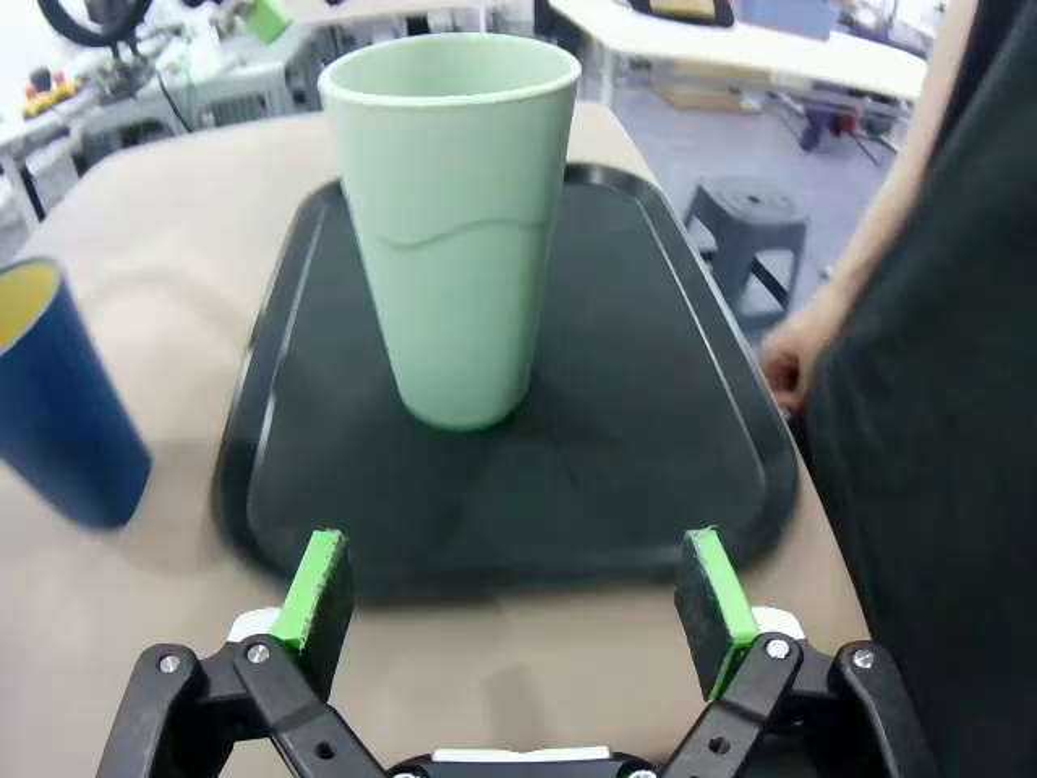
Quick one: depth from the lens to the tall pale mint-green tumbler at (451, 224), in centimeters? 18.2 cm
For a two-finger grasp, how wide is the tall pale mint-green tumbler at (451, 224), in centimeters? 7.4 cm
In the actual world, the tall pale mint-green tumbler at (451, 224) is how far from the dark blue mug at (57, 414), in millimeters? 171 mm
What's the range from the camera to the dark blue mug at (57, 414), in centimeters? 17.8 cm
